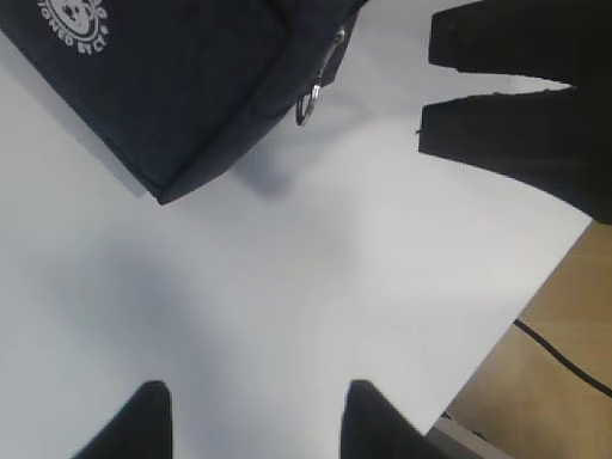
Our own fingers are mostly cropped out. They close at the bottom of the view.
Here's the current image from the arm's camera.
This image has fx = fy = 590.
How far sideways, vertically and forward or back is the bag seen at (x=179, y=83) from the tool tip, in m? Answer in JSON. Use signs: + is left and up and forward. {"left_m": 0.026, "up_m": 0.063, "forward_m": 0.105}
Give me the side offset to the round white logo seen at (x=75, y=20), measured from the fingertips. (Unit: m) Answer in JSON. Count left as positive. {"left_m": 0.063}
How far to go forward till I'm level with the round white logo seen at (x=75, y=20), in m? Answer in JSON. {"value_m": 0.124}
